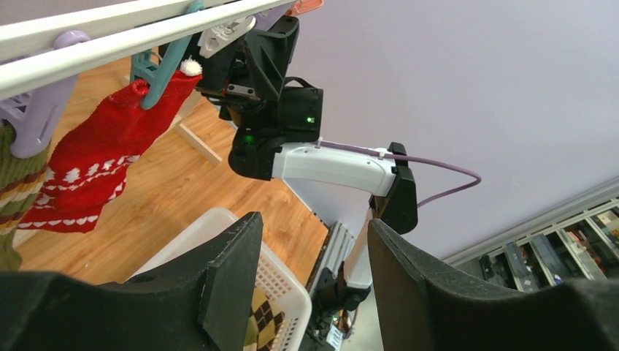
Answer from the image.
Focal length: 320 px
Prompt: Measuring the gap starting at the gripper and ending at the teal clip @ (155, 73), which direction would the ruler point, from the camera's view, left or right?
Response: left

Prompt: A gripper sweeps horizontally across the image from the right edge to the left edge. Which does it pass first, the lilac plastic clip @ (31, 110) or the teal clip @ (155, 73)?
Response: the teal clip

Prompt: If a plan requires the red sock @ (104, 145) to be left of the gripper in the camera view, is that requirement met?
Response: yes

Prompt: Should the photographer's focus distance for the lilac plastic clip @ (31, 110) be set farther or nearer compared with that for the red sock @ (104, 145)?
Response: nearer

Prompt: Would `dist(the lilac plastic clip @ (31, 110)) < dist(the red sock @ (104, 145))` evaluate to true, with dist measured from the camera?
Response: yes

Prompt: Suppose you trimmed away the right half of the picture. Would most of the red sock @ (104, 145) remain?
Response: yes

